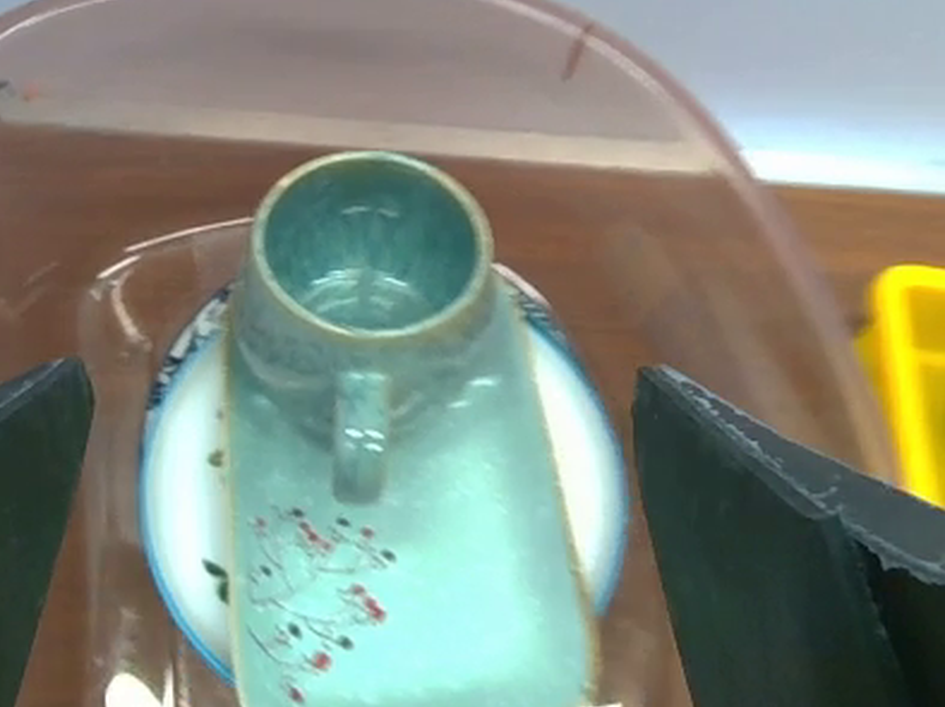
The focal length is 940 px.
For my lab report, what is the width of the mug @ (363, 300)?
I'd say 103 millimeters.
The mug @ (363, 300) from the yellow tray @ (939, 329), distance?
305 millimeters
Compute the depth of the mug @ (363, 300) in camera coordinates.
416 millimeters, roughly.
